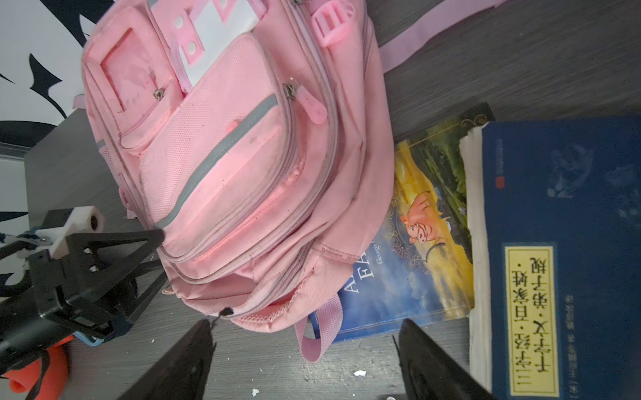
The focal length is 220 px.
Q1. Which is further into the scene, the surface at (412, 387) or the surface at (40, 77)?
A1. The surface at (40, 77).

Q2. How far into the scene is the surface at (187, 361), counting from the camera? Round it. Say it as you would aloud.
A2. Seven centimetres.

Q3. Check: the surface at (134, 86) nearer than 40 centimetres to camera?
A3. Yep.

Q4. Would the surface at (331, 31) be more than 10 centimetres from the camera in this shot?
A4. Yep.

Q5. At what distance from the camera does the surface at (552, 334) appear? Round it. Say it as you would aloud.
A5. Fifteen centimetres.

